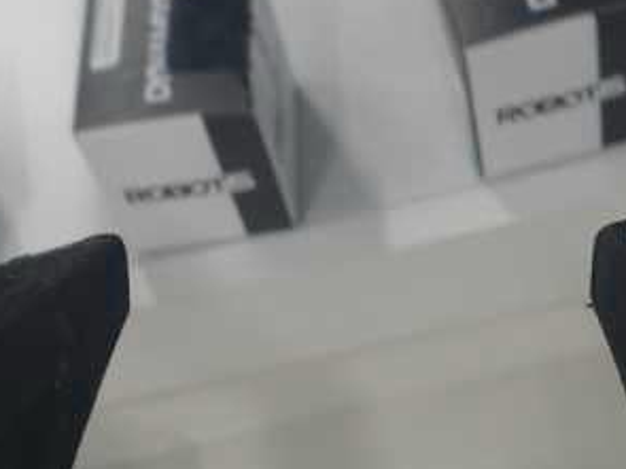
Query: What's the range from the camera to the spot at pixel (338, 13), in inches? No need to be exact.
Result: 17 in.
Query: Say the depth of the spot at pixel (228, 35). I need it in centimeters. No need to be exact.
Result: 36 cm.
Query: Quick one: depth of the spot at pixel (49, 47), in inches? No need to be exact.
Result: 18 in.
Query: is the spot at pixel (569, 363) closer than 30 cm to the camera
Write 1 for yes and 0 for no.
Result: 0
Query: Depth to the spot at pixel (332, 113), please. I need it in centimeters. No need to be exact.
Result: 41 cm.
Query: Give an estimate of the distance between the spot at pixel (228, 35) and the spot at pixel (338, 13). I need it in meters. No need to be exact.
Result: 0.08 m.
